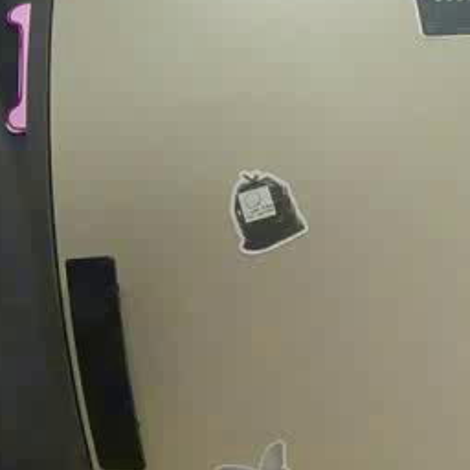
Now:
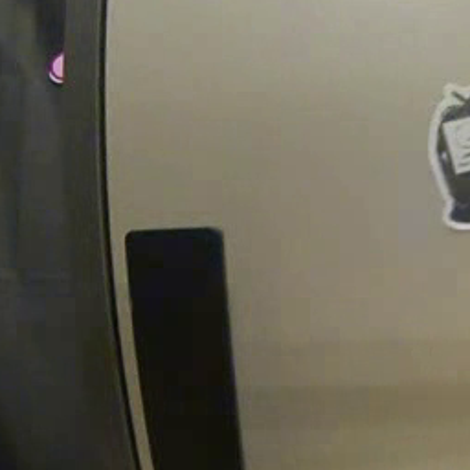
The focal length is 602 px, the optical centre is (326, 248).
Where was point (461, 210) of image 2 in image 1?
[249, 243]
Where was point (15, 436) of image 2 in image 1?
out of view
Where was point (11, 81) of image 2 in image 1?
out of view
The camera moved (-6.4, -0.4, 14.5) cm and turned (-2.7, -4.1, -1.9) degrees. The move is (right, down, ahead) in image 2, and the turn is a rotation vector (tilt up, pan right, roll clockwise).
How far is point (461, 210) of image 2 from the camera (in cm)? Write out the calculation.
In image 1: (249, 243)
Lens distortion: too large to triangulate
Depth by eye: about 19.2 cm
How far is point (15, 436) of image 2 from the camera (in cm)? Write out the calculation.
In image 1: out of view, so can't triangulate
Depth by eye: about 71.6 cm
